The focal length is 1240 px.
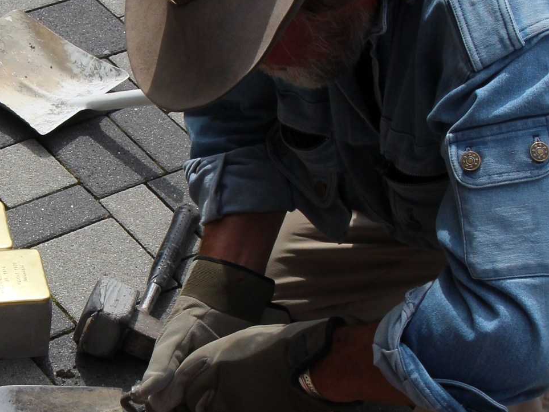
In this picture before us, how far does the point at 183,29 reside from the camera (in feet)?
7.42

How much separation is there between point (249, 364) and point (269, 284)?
0.42m

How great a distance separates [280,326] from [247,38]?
0.76 meters

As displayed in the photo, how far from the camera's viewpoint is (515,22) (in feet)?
7.16

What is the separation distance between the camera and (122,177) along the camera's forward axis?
13.0 ft

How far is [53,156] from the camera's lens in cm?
398

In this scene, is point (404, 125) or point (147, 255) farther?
point (147, 255)

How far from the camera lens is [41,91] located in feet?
13.5

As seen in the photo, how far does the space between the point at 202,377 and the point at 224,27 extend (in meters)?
0.81

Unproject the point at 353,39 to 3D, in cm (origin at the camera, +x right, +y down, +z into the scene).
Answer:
(14, -30, 236)

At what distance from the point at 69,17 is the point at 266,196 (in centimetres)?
184

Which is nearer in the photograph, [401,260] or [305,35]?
[305,35]

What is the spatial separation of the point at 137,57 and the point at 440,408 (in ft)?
2.93

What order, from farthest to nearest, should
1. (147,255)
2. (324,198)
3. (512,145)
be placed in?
(147,255) → (324,198) → (512,145)

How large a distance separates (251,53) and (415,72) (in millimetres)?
391

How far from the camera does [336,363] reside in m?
2.52

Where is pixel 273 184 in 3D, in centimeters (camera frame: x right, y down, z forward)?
(0, -5, 300)

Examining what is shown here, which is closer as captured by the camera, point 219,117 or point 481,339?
point 481,339

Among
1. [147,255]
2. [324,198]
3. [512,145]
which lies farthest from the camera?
[147,255]

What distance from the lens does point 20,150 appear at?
3.97 m

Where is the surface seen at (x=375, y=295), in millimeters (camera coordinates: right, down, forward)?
(249, 225, 3184)

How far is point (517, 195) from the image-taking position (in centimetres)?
215

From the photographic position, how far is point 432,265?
3127 millimetres
